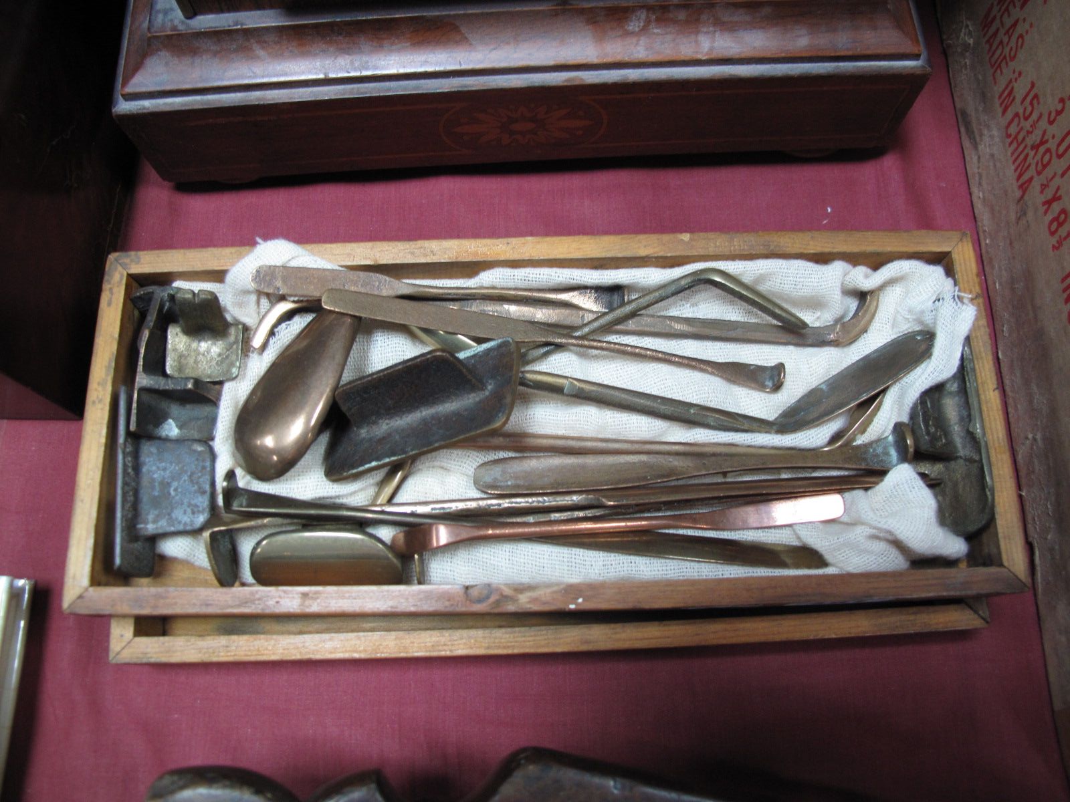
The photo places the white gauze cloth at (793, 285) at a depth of 433 millimeters.
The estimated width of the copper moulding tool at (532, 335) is 13 millimeters.
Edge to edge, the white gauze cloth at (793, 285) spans 116 millimeters.
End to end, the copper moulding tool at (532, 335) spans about 175 millimeters.
